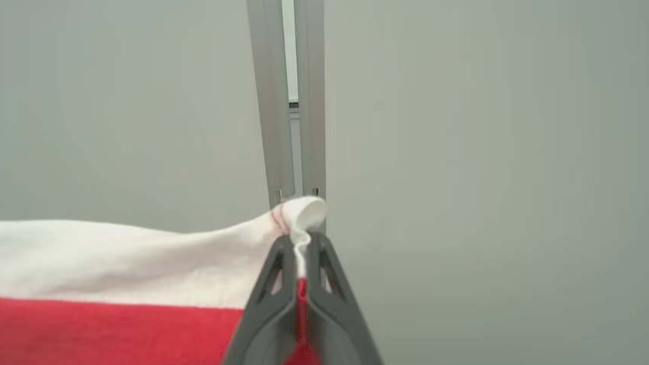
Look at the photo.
What is the depth value of the point at (549,299)? (in centimeters)

Approximately 51.0 centimeters.

What is the depth value of the point at (156,56)? (in centimeters)

Approximately 41.1 centimeters.

What is the depth value of the point at (63,67)? (in centimeters)

Approximately 40.9 centimeters.

What is the depth value of the point at (506,147)? (in centimeters)

Approximately 44.1 centimeters.

What is the depth value of the point at (509,270)? (in centimeters)

Approximately 50.0 centimeters.

